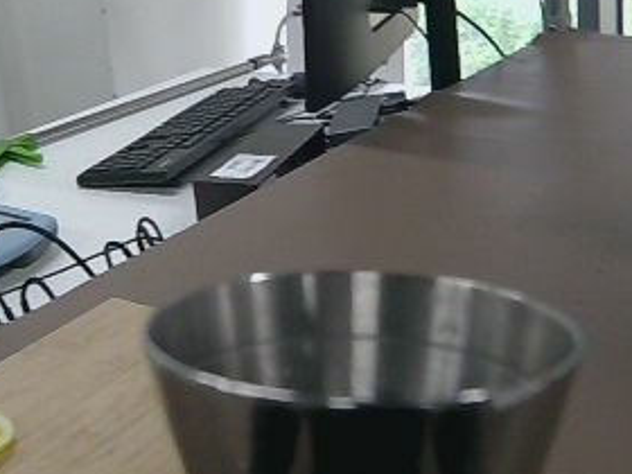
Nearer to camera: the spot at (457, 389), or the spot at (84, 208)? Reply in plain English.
The spot at (457, 389), it seems.
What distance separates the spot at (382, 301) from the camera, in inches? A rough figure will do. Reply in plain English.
Its depth is about 5 inches.
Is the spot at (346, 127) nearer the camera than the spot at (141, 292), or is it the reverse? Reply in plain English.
That would be the spot at (141, 292).
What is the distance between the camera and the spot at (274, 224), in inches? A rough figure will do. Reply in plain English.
The camera is 36 inches from the spot at (274, 224).
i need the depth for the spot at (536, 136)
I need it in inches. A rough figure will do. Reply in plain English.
Depth: 44 inches.
